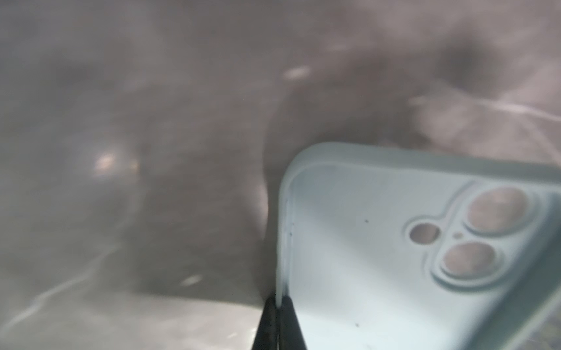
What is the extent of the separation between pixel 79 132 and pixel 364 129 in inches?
2.96

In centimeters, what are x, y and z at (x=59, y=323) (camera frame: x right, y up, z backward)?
(-7.8, -4.9, -7.5)

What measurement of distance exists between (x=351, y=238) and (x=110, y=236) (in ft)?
0.271

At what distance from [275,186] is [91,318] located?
81 mm

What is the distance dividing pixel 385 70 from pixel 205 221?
0.224ft

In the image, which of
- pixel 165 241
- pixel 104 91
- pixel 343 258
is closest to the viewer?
pixel 104 91

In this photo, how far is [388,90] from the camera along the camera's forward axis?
0.215 feet

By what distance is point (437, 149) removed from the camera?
79mm

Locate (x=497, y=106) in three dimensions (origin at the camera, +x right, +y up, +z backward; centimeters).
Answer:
(7.5, 2.2, -7.7)

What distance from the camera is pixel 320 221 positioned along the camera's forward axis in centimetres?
8.1

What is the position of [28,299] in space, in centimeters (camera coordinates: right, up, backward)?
(-8.0, -3.7, -6.8)

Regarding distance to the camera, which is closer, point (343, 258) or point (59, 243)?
point (59, 243)

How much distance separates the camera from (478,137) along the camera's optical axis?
8.0cm

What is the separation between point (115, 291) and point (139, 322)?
19mm

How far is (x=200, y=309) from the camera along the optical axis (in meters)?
0.088

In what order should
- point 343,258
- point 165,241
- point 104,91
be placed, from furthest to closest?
1. point 343,258
2. point 165,241
3. point 104,91

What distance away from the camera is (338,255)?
9.0 centimetres

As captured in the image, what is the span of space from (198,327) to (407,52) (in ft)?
0.398

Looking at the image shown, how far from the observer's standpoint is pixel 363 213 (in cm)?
8.3

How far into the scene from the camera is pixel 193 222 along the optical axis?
7.0 centimetres

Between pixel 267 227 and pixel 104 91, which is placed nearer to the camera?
pixel 104 91

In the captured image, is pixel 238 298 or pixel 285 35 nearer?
pixel 285 35

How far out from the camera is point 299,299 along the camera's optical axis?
9.7 cm
